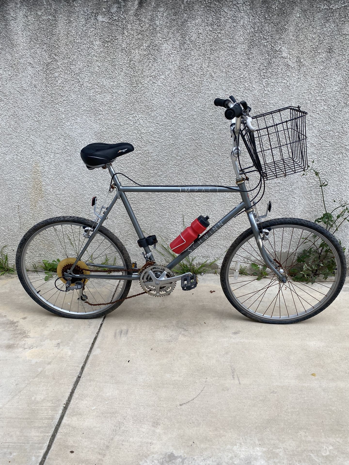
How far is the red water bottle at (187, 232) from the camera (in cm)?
234.4
